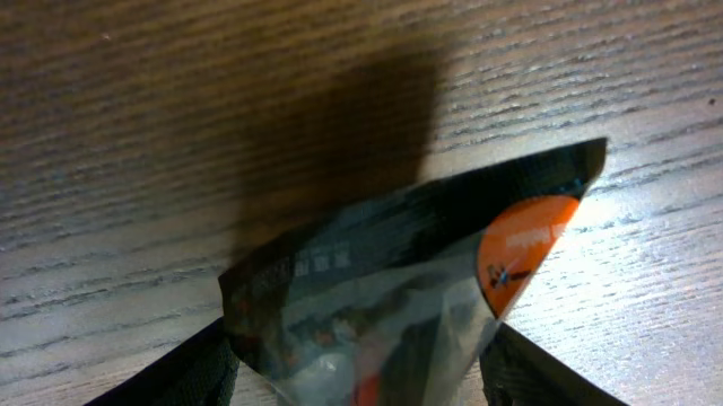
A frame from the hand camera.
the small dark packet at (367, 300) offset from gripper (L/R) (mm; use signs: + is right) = +2
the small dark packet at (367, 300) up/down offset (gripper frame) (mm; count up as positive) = +21
